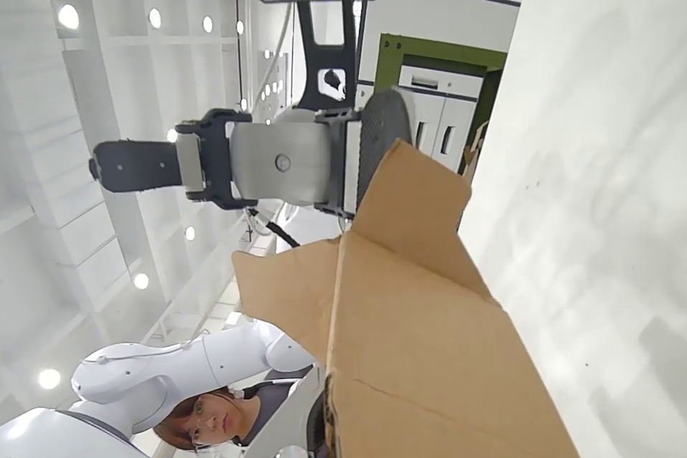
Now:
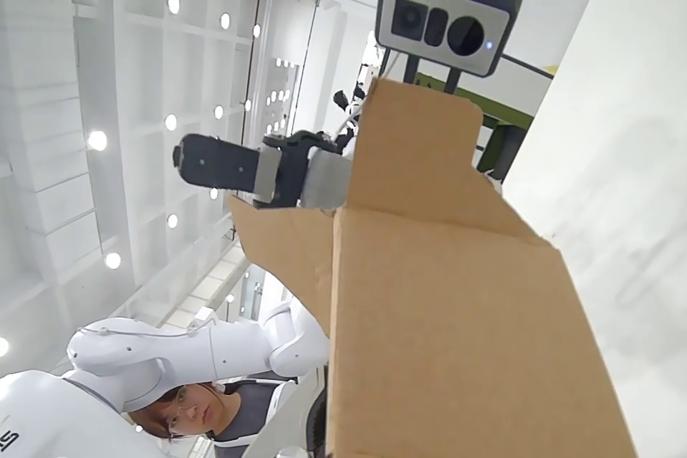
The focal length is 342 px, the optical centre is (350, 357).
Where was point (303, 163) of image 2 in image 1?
moved
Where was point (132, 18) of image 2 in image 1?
[118, 41]
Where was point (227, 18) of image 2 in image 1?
[209, 21]
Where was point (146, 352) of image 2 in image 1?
[145, 372]
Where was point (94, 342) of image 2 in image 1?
[95, 372]
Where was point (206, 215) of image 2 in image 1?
[221, 222]
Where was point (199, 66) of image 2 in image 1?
[190, 75]
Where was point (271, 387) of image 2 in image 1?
[287, 386]
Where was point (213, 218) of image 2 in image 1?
[227, 225]
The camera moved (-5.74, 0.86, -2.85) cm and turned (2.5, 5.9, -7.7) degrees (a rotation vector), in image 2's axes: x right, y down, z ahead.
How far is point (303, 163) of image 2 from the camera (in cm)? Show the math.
Match in image 1: it moved, so can't triangulate
Depth: about 18.0 cm
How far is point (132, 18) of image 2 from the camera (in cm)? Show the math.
Match in image 1: (118, 41)
Lens distortion: too large to triangulate
Depth: about 325.9 cm
